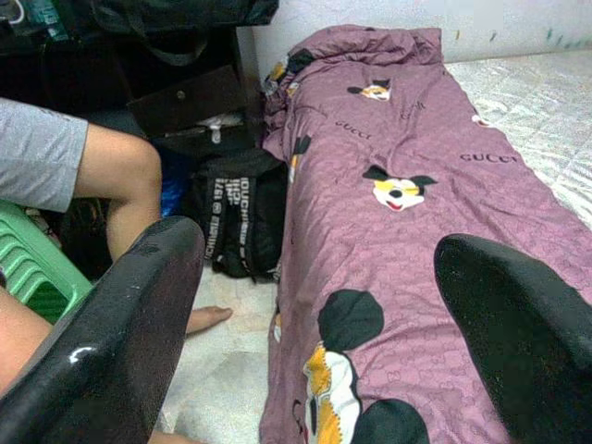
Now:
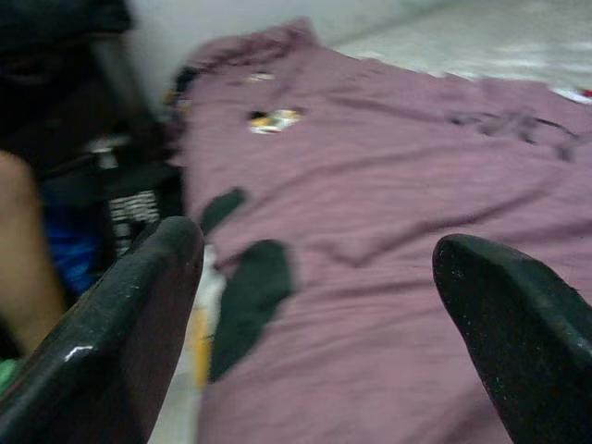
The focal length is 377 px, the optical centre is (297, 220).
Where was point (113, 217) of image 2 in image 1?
[214, 195]
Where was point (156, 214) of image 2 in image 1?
[247, 201]
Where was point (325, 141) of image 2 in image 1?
hidden
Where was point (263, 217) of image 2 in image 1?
[399, 369]
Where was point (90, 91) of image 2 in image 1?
[221, 75]
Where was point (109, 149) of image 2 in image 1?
[220, 126]
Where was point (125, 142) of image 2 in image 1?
[235, 123]
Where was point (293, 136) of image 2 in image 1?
[416, 238]
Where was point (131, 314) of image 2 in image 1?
on the gripper
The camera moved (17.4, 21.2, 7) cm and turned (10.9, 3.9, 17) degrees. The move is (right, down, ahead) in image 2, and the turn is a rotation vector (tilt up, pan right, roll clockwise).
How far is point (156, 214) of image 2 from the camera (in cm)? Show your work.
Match in image 1: (247, 201)
Lens distortion: small
With the camera's turn undone = (247, 201) rotated by (-10.9, -3.9, -17) degrees = (227, 292)
Parallax in y = 292 - 214 = 78 px
Pixels from centre = 292 - 220 = 72 px
Depth = (focal length × move down - pixels from centre × move ahead) / parallax = (377 × 21.2 - 72 × 7) / 78 = (7992.4 - 504) / 78 = 7488.4 / 78 = 96.0 cm
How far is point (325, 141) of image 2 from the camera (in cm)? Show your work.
Match in image 1: hidden, so can't triangulate
Estimated depth ≈ 47.5 cm
